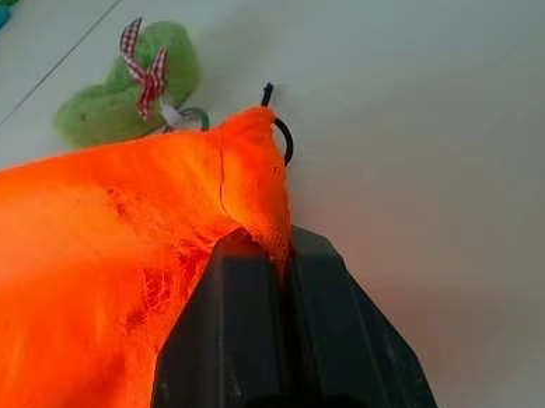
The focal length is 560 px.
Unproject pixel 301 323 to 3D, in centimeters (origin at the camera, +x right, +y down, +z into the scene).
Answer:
(0.4, 1.5, 7.0)

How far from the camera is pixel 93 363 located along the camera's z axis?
0.111 meters

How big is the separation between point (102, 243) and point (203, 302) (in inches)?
2.31

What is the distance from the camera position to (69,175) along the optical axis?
0.448 feet

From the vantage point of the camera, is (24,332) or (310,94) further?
(310,94)

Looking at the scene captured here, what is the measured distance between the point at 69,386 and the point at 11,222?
52mm

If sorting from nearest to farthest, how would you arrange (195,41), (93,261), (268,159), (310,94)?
(268,159) → (93,261) → (310,94) → (195,41)

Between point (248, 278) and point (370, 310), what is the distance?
16 millimetres

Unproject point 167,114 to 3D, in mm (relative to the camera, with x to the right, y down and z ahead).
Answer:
(-44, -37, 228)

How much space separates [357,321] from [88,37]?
0.308m

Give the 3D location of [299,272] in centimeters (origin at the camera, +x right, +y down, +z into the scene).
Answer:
(0.3, 0.9, 7.6)

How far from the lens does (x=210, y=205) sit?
0.110 metres

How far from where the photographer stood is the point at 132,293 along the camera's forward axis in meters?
0.115

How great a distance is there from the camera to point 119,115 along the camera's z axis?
0.229m

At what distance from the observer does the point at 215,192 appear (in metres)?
0.109

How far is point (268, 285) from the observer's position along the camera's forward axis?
0.075 metres

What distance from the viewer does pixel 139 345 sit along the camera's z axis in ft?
0.357

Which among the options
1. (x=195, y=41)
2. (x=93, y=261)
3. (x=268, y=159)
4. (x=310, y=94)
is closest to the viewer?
(x=268, y=159)

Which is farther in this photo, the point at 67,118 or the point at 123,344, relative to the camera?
the point at 67,118

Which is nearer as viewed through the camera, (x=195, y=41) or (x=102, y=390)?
(x=102, y=390)

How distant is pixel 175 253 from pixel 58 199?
4.2cm

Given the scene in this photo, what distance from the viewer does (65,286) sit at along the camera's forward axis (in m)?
0.125
